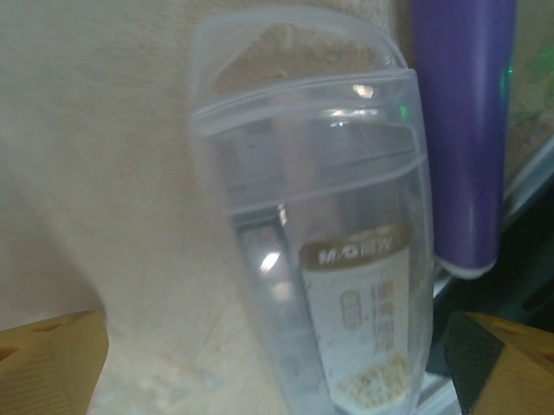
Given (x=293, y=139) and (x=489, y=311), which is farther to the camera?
(x=489, y=311)

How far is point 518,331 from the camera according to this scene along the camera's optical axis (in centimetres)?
7.9

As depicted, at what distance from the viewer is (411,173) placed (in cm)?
7.0

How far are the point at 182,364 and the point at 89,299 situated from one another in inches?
1.52

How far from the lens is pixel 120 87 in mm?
63

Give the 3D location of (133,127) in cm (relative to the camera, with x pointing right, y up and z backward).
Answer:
(-2.8, 1.6, -6.8)

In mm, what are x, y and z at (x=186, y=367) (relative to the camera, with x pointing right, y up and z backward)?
(-29, -54, -113)

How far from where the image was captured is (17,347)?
0.072 m

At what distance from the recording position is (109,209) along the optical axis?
0.078 meters

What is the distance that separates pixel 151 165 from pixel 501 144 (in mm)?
70

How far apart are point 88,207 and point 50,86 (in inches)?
1.07

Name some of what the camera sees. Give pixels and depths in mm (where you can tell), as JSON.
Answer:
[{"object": "purple tube", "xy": [463, 130], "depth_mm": 62}, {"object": "clear plastic case", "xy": [320, 215]}]

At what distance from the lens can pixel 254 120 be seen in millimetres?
69

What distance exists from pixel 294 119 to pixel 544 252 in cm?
7.8

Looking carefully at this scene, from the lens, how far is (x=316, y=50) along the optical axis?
0.063 m

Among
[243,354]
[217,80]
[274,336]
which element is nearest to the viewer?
[217,80]

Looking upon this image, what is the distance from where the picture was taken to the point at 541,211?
8.7 centimetres
